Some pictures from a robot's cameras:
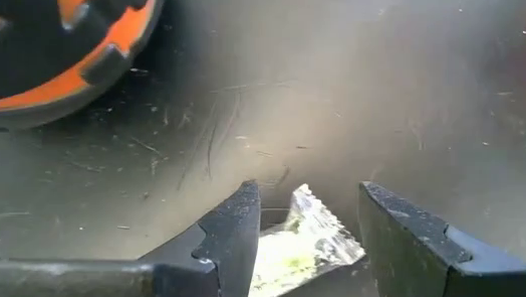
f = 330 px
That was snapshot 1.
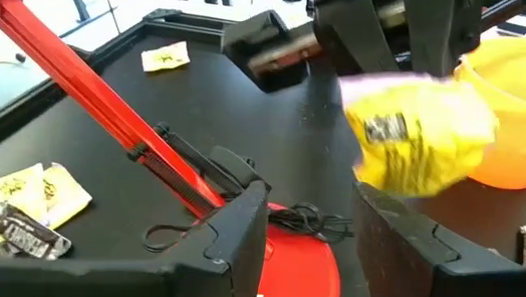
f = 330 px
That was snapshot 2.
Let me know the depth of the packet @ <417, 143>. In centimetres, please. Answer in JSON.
{"result_cm": 10.0}

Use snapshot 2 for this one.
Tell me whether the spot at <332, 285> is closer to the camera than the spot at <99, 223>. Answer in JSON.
{"result": true}

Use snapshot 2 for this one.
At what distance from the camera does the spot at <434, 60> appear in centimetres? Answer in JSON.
{"result_cm": 13.1}

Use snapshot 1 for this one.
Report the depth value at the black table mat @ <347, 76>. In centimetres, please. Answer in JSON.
{"result_cm": 16.3}

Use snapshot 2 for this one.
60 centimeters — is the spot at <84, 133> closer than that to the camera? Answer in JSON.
{"result": true}

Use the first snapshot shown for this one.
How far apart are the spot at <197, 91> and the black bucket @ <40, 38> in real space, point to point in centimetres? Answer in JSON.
{"result_cm": 7.7}

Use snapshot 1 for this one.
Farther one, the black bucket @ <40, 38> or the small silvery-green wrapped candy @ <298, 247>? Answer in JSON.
{"result": "small silvery-green wrapped candy"}

